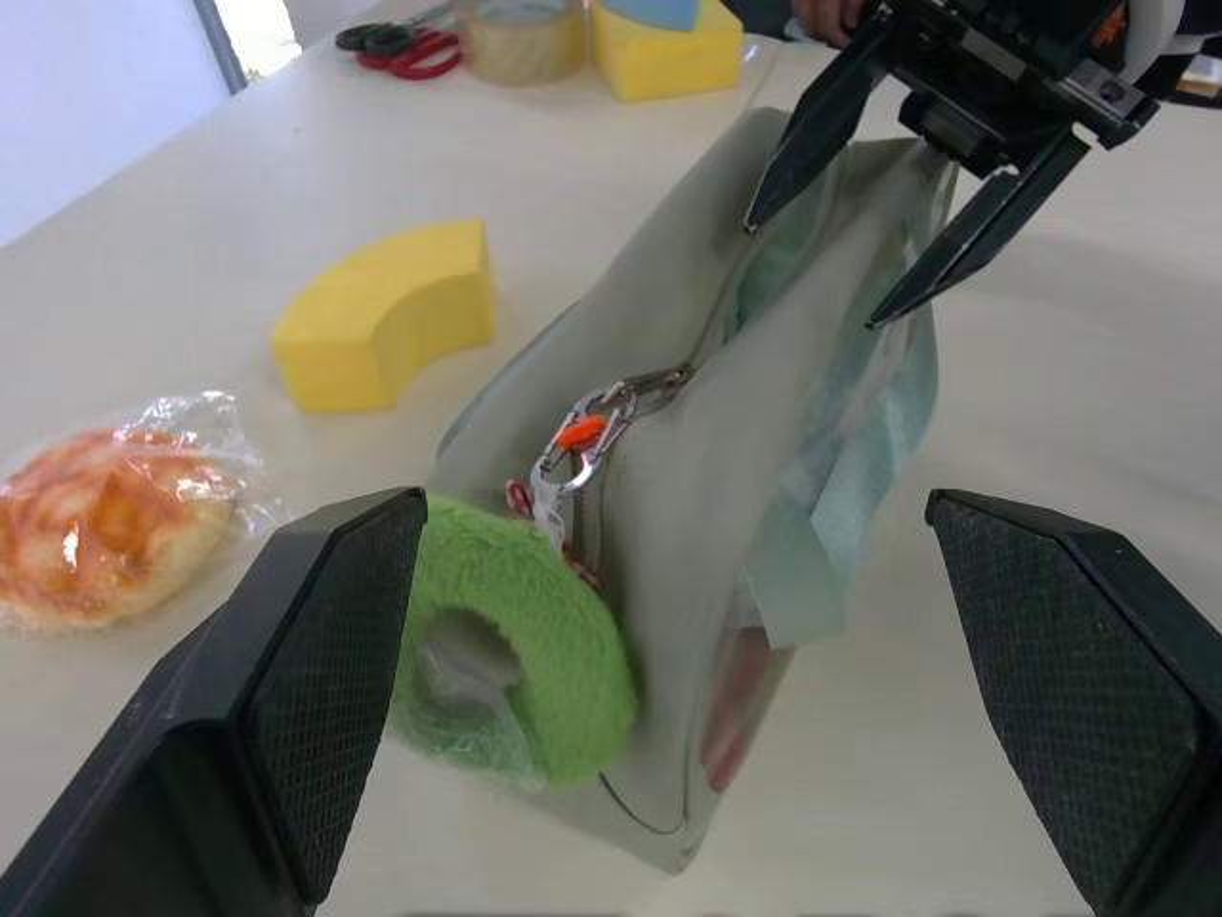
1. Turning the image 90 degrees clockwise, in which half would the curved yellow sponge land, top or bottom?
Top
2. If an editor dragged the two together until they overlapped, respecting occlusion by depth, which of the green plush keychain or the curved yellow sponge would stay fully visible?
The green plush keychain
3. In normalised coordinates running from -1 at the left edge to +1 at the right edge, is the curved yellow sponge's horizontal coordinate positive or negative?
Negative
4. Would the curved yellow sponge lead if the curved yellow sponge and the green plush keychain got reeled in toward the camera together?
No
